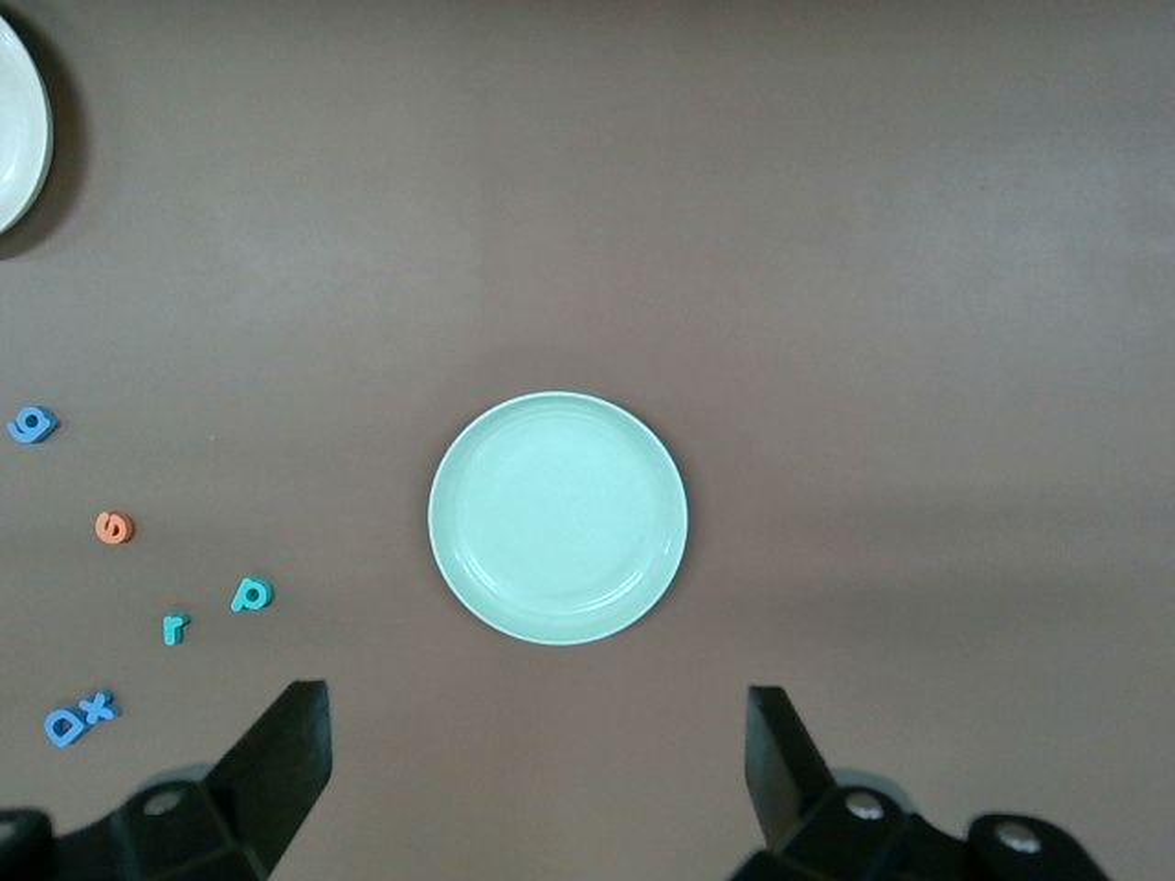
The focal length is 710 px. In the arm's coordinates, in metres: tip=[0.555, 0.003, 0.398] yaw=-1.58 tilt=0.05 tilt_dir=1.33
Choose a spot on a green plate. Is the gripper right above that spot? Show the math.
Green plate: pixel (560, 520)
Going straight down, the gripper lands at: (597, 467)
Offset right in the image ~ -0.029 m
Offset up in the image ~ -0.042 m
Image right, in the arm's axes = (cos(yaw), sin(yaw)) = (cos(-1.58), sin(-1.58)) = (-0.009, -1.000)
Image up, in the arm's axes = (-sin(yaw), cos(yaw)) = (1.000, -0.009)
Move = offset right * image right + offset up * image up = -0.029 * (-0.009, -1.000) + (-0.042) * (1.000, -0.009) = (-0.042, 0.029) m
Target = tip + move = (0.555, 0.003) + (-0.042, 0.029) = (0.513, 0.032) m
Distance to move = sqrt((-0.042)**2 + 0.029**2) = 0.051 m
Lined up (within 0.02 m)? 0.051 >= 0.02, so no
